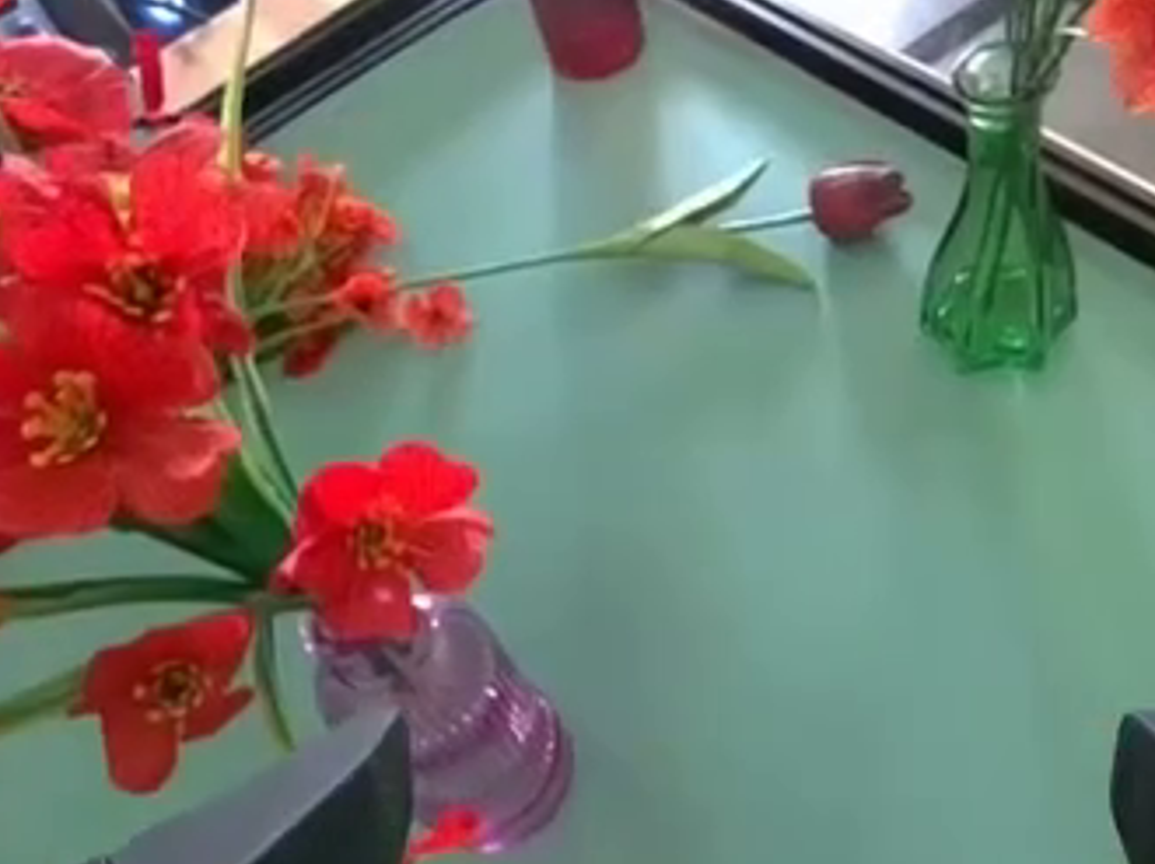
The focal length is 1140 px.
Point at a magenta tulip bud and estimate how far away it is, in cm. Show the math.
Pixel: (855, 190)
Edges: (814, 214), (904, 184)
Apparent size = sqrt((904 - 814)**2 + (214 - 184)**2) = 95 px
Actual size ~ 4.3 cm
Distance from the camera = focal length * actual size / apparent size = 1140 * 4.3 / 95 = 51.6 cm
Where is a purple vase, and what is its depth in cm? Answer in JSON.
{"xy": [491, 743], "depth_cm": 37.7}
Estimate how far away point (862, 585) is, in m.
0.45
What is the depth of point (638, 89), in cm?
64.9
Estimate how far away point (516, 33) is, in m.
0.71
